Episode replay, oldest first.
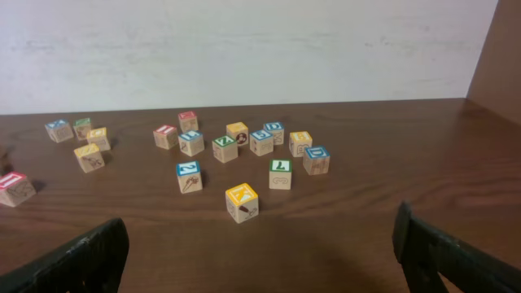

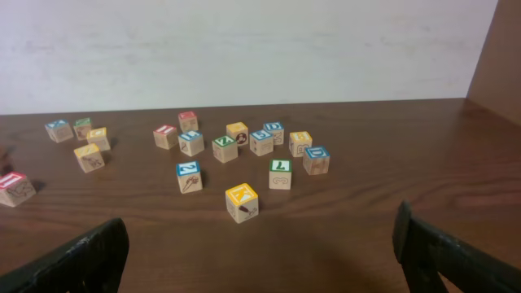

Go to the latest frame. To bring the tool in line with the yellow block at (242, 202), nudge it left.
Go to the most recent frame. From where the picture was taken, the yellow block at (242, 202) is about 30.1 centimeters away.
